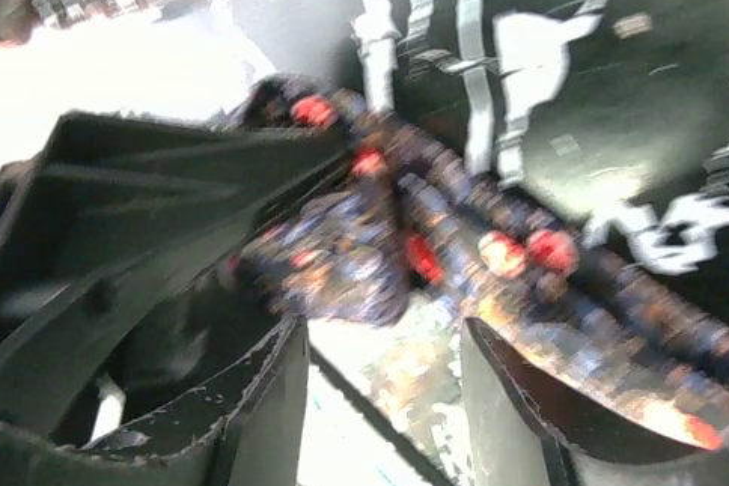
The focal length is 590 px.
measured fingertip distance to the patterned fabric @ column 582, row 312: 0.048 metres
